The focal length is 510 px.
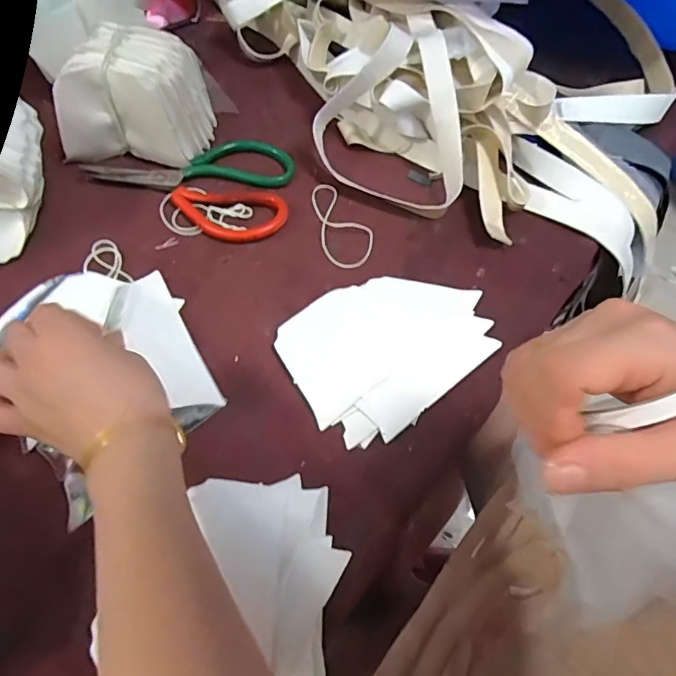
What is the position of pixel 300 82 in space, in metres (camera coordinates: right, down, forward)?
(-0.041, -0.276, 0.548)

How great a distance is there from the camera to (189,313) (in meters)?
0.40

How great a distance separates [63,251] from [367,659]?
581 mm

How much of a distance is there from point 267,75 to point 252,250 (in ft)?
0.79

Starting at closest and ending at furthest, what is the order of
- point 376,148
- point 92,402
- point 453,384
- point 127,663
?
point 127,663 < point 92,402 < point 453,384 < point 376,148

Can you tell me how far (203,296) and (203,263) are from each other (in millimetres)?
33

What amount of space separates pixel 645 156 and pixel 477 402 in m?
0.32

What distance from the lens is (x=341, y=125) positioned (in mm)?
507

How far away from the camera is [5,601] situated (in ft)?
0.95

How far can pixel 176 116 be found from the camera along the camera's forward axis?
17.39 inches

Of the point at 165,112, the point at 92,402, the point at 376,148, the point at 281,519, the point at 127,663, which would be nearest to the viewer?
the point at 127,663

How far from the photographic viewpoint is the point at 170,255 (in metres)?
0.43

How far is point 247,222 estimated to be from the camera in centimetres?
44.9

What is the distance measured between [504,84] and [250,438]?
37.5 cm

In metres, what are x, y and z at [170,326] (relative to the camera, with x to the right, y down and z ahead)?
(-0.129, -0.009, 0.389)

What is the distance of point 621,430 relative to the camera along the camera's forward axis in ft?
0.63

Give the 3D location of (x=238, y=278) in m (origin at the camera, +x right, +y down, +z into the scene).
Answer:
(-0.083, -0.050, 0.423)

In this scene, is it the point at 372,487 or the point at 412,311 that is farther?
the point at 412,311

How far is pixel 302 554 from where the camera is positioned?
12.63 inches

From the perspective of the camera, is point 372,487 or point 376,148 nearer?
point 372,487

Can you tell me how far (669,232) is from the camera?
134.4cm

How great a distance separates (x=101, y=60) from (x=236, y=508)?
0.37 meters

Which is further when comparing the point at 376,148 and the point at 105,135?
the point at 376,148
